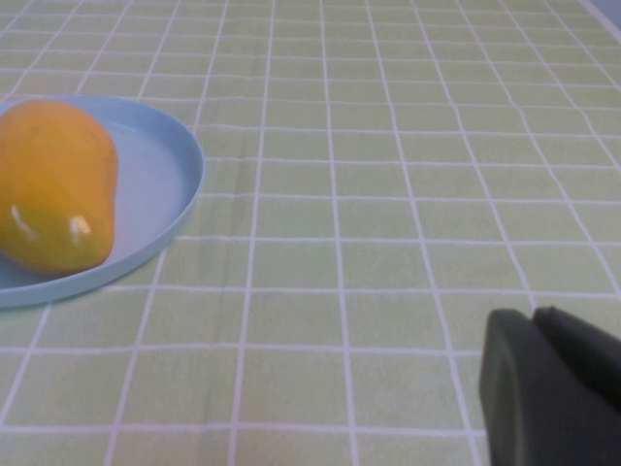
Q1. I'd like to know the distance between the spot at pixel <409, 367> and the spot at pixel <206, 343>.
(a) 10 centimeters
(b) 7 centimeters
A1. a

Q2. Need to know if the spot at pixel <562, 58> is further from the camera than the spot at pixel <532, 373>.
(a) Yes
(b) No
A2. a

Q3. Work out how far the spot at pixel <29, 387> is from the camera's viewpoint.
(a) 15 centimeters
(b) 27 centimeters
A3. b

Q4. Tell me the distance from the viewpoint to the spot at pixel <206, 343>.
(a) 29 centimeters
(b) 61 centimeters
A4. a

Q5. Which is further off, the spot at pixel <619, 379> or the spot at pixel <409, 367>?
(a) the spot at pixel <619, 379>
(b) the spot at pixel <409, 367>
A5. b

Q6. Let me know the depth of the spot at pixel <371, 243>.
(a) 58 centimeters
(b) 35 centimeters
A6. b

